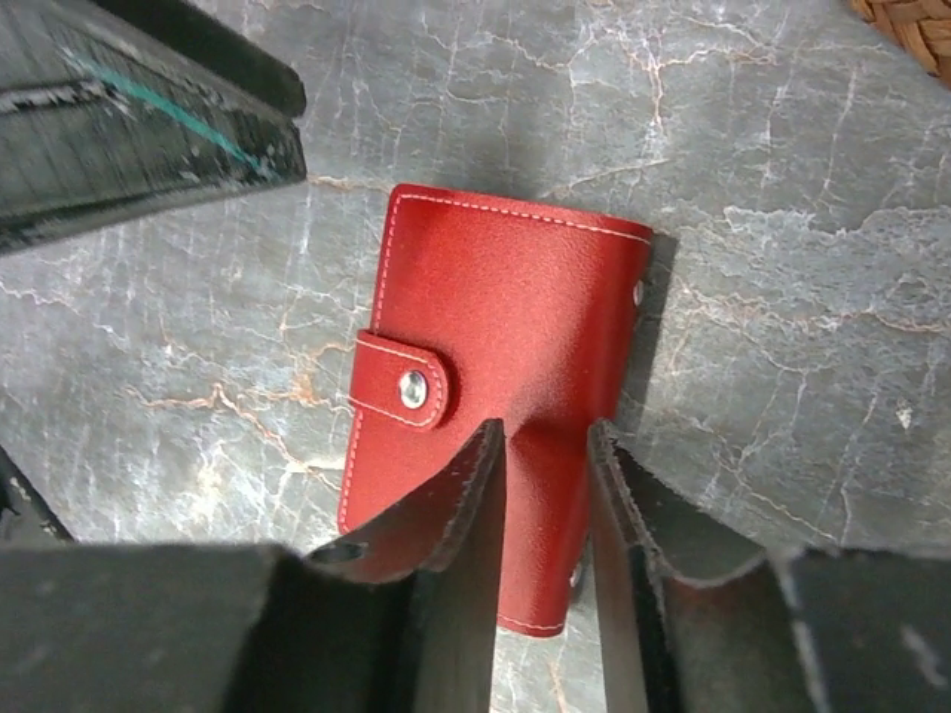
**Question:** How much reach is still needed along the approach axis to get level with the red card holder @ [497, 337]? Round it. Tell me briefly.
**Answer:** Roughly 2cm ahead of the tips.

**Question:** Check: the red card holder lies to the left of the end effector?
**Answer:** Yes.

